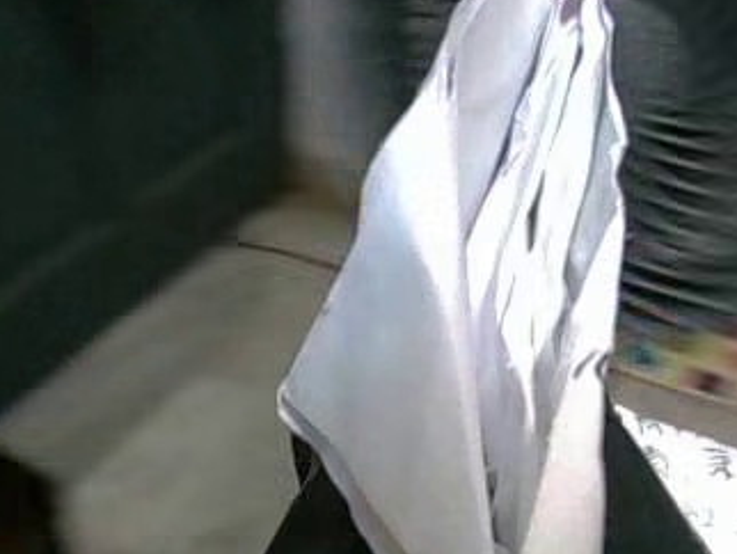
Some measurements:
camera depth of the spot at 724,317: 389 mm
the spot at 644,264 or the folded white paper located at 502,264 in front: The folded white paper located at 502,264
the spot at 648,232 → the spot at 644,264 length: 14 mm
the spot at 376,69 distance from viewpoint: 438 mm
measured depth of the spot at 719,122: 373 mm
